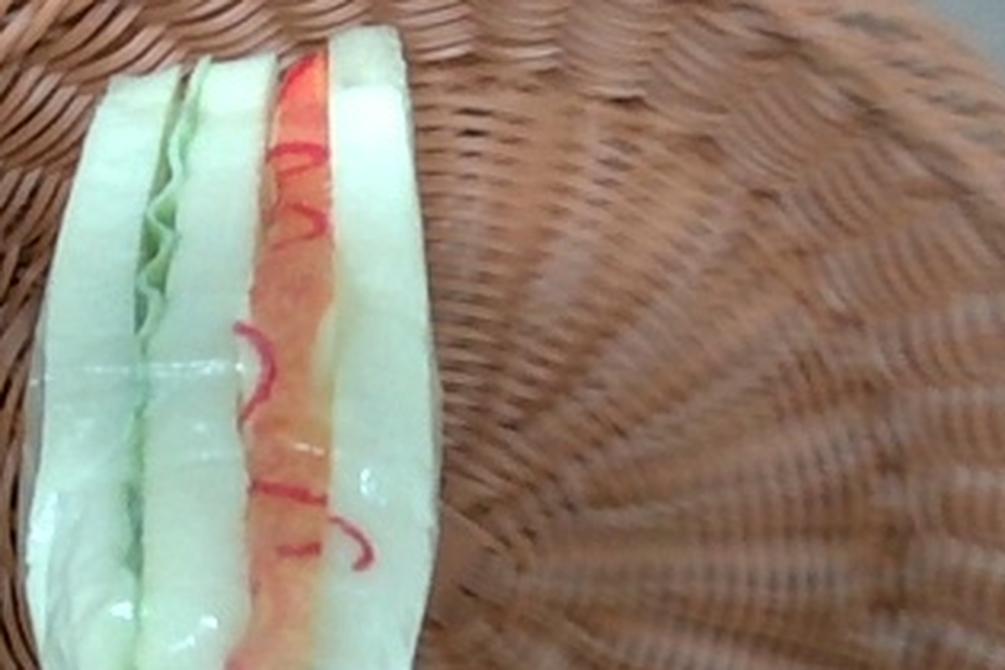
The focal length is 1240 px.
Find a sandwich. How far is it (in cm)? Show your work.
Location: (234, 537)
Opposite edges: (27, 566), (432, 566)
Apparent span = 432 - 27 = 405 px
Real span ~ 4.7 cm
Distance from the camera = focal length * real span / apparent span = 1240 * 4.7 / 405 = 14.4 cm
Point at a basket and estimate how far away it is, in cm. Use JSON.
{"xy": [764, 438], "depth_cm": 27.5}
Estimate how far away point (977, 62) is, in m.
0.217
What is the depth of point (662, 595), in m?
0.285
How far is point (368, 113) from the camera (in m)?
0.173
